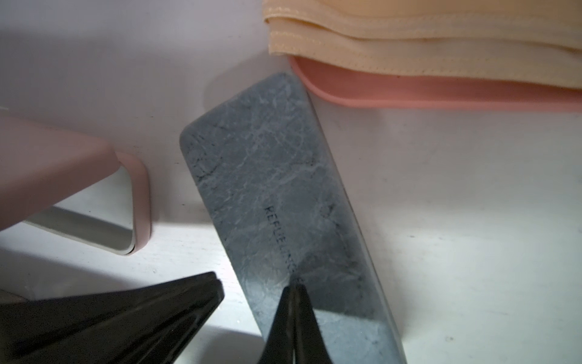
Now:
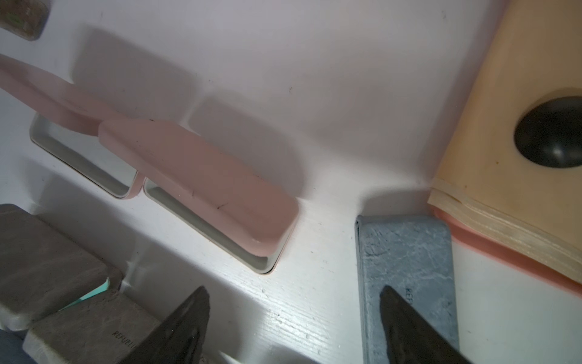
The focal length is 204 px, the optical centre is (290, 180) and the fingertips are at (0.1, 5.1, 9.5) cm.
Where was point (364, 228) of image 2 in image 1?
[182, 140]
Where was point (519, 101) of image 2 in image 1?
out of view
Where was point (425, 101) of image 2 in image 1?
out of view
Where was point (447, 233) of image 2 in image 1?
[293, 88]
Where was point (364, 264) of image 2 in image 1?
[202, 195]
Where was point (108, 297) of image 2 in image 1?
out of view
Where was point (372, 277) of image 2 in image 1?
[216, 210]
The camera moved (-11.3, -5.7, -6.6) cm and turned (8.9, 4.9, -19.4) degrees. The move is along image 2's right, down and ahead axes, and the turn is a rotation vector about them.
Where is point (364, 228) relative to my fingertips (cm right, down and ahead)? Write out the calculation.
Match in image 1: (182, 140)
Lens distortion: small
With the camera's turn undone = (182, 140) rotated by (-8.9, -4.9, 19.4) degrees = (178, 134)
Parallax in x = 178 - 364 = -186 px
Pixels from centre = 178 - 290 = -112 px
Depth = (focal length · move right - pixels from centre · move ahead) / parallax = (204 · (-11.3) - (-112) · (-6.6)) / (-186) = (-2305.2 - 739.2) / (-186) = -3044.4 / (-186) = 16.4 cm
Right of the camera ≈ 5.9 cm
Down from the camera ≈ 3.6 cm
Offset = (right, down, depth) - fingertips = (5.9, 3.6, 16.4) - (0.1, 5.1, 9.5) = (5.8, -1.5, 6.9) cm
Is that point where the fingertips would close? no
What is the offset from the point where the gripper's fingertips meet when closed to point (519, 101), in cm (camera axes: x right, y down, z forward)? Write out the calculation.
Match in image 1: out of view, so can't triangulate
Estimated depth ≈ 16.6 cm
Right of the camera ≈ 18.7 cm
Down from the camera ≈ -6.0 cm
Offset = (right, down, depth) - fingertips = (18.7, -6.0, 16.6) - (0.1, 5.1, 9.5) = (18.6, -11.1, 7.1) cm
Is that point where the fingertips would close? no
